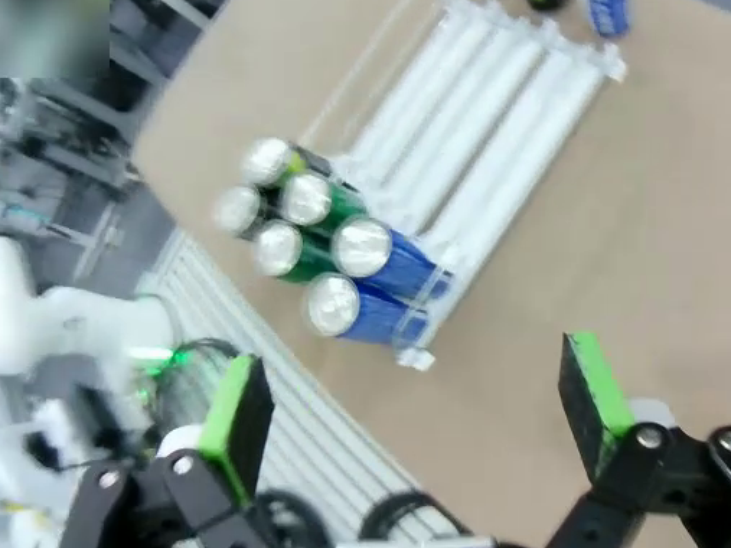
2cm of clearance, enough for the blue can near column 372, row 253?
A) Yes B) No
B
